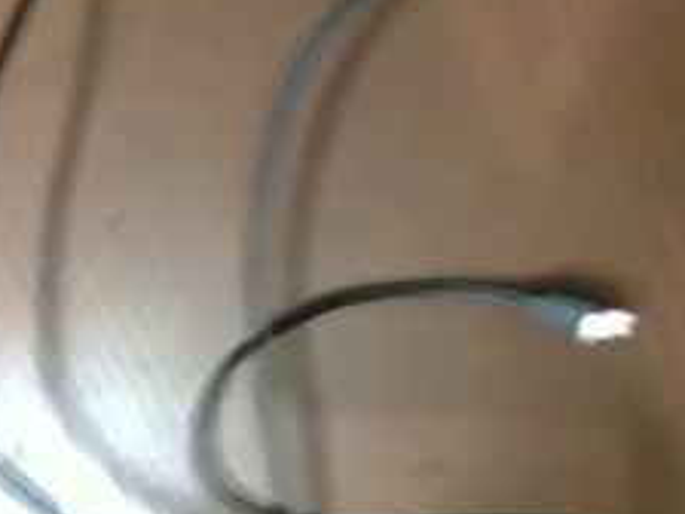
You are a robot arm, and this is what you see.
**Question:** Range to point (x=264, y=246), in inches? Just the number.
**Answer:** 13

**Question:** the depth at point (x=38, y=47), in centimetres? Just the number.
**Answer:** 32

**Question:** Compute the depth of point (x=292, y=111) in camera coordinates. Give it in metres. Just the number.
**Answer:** 0.32

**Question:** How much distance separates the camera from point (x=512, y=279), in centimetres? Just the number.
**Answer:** 32

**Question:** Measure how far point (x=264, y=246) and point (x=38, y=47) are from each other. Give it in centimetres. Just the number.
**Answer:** 10

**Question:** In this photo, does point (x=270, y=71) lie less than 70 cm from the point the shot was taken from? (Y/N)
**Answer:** Y

